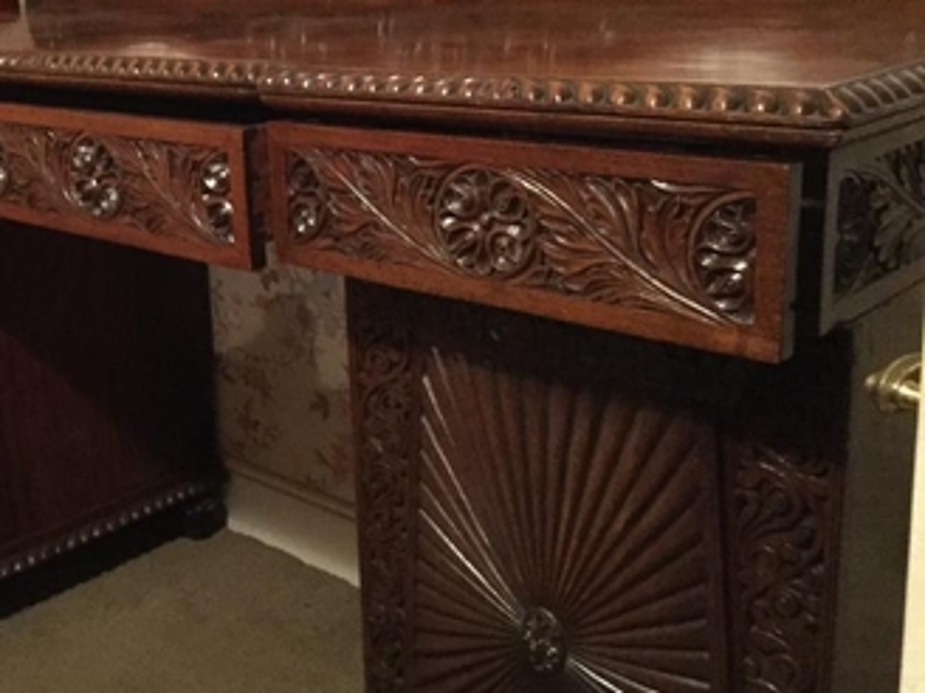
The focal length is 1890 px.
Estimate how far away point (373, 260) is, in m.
1.685
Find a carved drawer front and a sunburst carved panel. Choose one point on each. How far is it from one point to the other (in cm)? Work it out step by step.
Carved drawer front: pixel (551, 232), depth ≈ 155.7 cm
Sunburst carved panel: pixel (534, 559), depth ≈ 186.0 cm
Offset in the image plane ≈ 32.1 cm
Depth offset = 186.0 - 155.7 = 30.3 cm
Distance = sqrt(offset in the image plane^2 + depth offset^2) = sqrt(32.1^2 + 30.3^2) = 44.1 cm
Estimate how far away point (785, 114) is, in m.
1.416
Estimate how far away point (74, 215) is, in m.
1.988
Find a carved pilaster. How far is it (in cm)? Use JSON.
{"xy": [382, 511], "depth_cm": 198.5}
